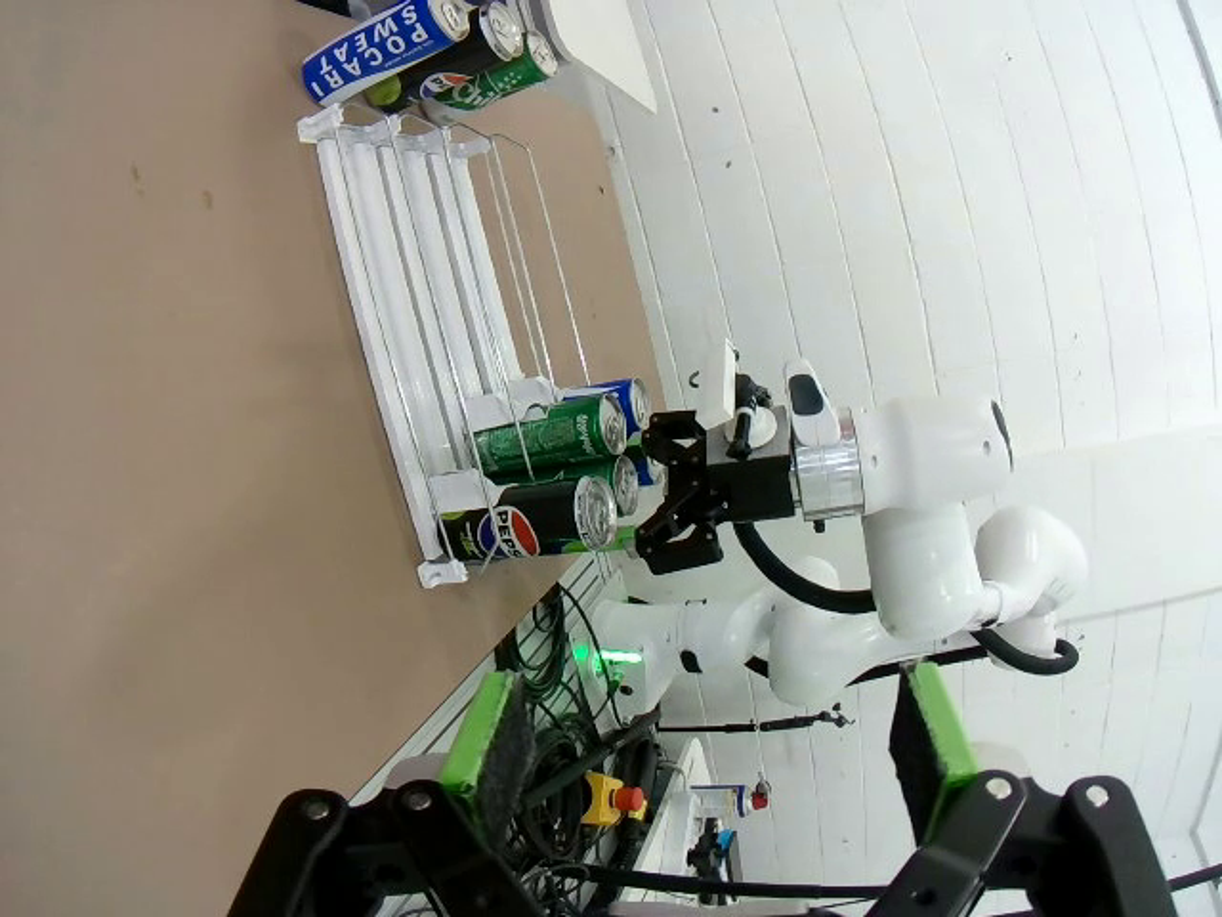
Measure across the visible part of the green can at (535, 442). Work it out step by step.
True size: about 12.9 cm
Endpoints: (480, 457), (624, 419)
Size in the image = sqrt((624 - 480)^2 + (457 - 419)^2) = 149 px
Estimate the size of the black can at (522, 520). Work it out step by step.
True size: about 13.4 cm
Endpoints: (444, 529), (614, 511)
Size in the image = sqrt((614 - 444)^2 + (529 - 511)^2) = 171 px
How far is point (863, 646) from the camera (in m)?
0.895
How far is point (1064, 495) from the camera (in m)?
1.762
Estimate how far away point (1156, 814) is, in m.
1.855
